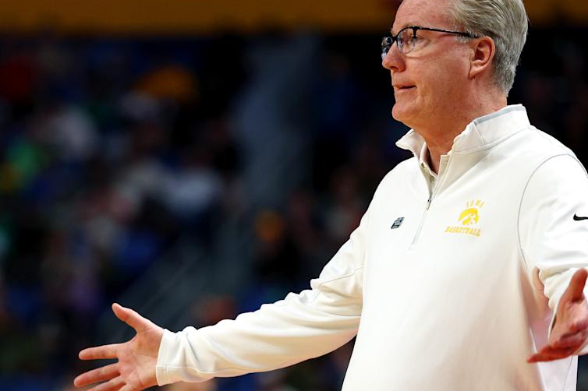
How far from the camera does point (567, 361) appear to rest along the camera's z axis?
17.5 feet

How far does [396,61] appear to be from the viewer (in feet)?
19.2

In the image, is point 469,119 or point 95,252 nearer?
point 469,119

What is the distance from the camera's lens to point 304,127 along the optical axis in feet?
78.9

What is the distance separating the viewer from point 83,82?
25.9 metres

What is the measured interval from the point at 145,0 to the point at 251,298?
6.12 meters

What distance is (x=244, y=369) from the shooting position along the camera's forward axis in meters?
6.21

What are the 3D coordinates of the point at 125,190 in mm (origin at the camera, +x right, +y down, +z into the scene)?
(-1629, -49, 22529)

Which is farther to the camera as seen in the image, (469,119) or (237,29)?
(237,29)

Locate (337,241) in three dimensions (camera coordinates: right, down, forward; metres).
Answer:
(0.38, 0.40, 20.21)

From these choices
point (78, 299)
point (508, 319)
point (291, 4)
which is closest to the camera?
point (508, 319)

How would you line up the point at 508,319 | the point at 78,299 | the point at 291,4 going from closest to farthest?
1. the point at 508,319
2. the point at 78,299
3. the point at 291,4

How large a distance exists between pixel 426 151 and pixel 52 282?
15.0 meters

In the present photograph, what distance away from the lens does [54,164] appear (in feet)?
76.9

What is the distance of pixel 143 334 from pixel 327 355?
12.2 meters

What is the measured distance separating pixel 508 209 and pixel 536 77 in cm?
1574

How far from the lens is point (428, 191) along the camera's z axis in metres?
5.78

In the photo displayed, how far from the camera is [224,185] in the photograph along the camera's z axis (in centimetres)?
2215

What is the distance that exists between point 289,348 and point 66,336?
44.5 feet

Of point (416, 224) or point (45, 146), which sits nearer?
point (416, 224)

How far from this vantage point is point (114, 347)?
20.1 ft

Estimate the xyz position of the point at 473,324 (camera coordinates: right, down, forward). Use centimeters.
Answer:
(40, 29, 523)

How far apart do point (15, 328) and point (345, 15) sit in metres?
6.20
